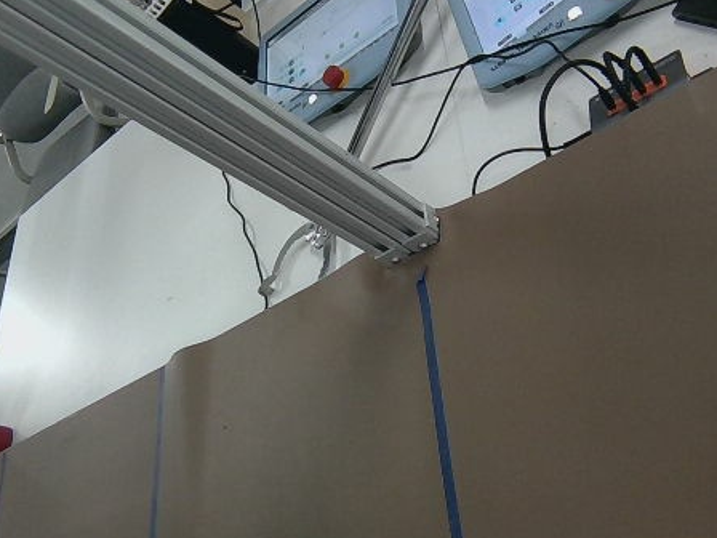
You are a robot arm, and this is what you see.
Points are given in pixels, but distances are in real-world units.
(1) Q: distance between the point at (455, 452) and the point at (21, 101)? A rough figure will do.
Solution: Around 2400 mm
(2) What is the true 3D distance from the point at (524, 289) to the point at (176, 511)? A rough figure will do.
Solution: Around 458 mm
(3) Farther one, the point at (455, 452) or the point at (68, 503)?
Solution: The point at (68, 503)
(4) hey which is further back, the point at (416, 340) or the point at (21, 101)
Solution: The point at (21, 101)
(5) How far is the point at (47, 364) from me, looking through this camera? A rough figure will do.
Solution: Around 1379 mm
(6) Tell me the distance between the point at (416, 340) and the point at (47, 364). A rough figure will do.
Solution: Around 968 mm
(7) If I'm looking through this camera, how far away is the point at (524, 289)? A rough figure will do.
Solution: Around 591 mm
(8) what depth is the point at (176, 511) at
A rough figure will do.
Solution: Around 795 mm
